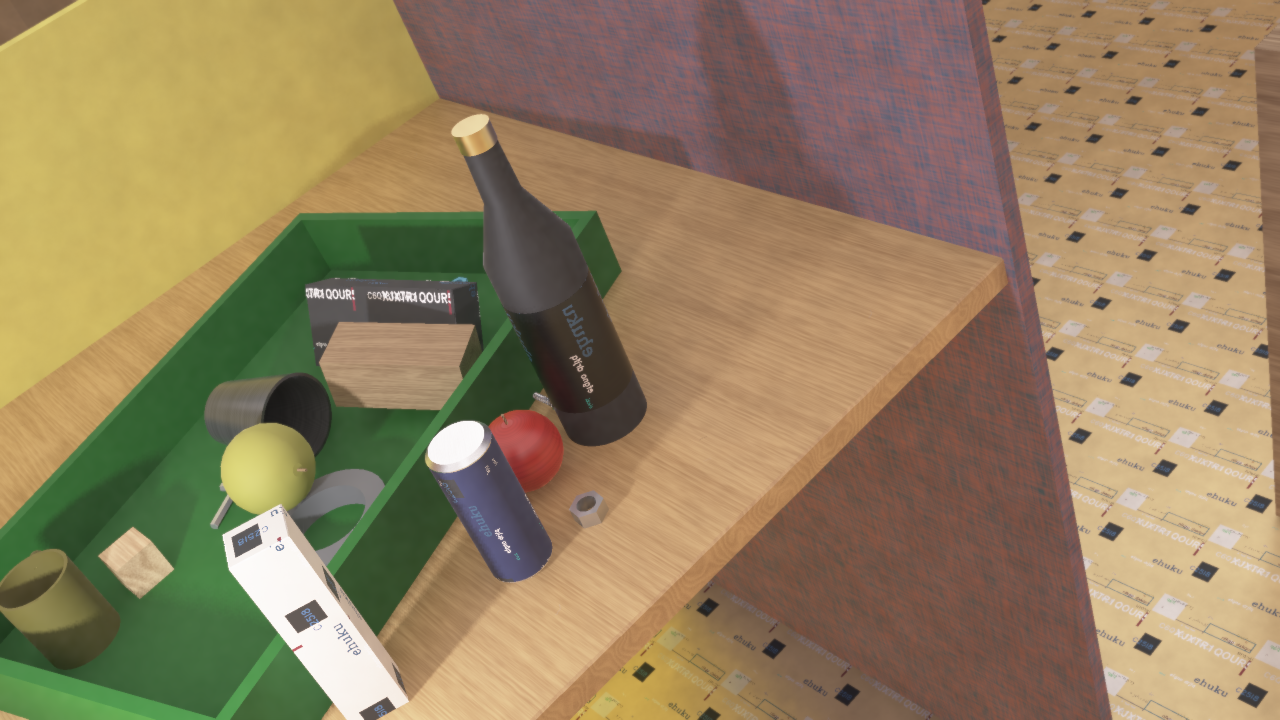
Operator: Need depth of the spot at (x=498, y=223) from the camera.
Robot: 39.6 in
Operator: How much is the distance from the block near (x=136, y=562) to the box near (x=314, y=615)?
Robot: 13.2 in
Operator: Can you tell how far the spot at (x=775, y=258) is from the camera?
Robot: 49.1 in
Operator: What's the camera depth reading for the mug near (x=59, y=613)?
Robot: 43.0 in
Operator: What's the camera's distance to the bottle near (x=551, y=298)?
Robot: 40.5 in
